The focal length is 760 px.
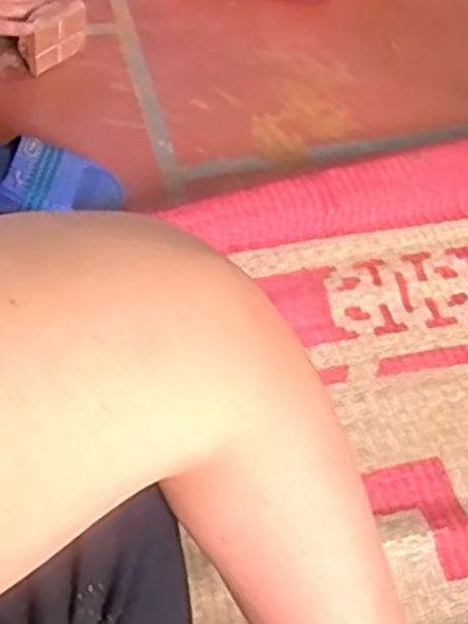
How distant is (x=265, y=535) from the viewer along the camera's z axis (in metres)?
0.26

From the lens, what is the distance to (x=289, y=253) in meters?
0.74

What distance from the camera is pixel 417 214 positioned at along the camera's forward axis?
2.543 feet

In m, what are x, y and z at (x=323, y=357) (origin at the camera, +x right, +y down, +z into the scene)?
(0.078, 0.039, 0.691)

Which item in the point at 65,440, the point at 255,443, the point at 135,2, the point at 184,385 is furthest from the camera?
the point at 135,2

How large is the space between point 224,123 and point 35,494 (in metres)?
0.71

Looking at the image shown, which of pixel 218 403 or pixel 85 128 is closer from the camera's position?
pixel 218 403

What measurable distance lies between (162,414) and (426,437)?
1.627 ft

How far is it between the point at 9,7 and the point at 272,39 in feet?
1.01

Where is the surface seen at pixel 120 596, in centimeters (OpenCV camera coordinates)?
(-3.7, 9.3, 25.1)

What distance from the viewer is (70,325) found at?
7.19 inches

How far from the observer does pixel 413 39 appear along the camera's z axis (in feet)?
2.95

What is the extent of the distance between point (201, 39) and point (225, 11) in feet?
0.19

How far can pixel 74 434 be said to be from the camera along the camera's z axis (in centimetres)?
17.6

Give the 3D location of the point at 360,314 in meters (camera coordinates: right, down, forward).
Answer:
(0.113, 0.002, 0.710)

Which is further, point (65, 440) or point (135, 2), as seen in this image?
point (135, 2)

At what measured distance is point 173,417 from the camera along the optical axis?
7.89 inches

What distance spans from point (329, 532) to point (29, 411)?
13.0 cm

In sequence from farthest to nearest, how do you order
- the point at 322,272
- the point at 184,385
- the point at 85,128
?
the point at 85,128, the point at 322,272, the point at 184,385

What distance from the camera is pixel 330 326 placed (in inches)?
27.78

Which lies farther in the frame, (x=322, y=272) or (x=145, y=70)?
(x=145, y=70)

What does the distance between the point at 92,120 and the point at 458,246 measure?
1.322 feet

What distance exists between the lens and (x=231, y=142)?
818mm
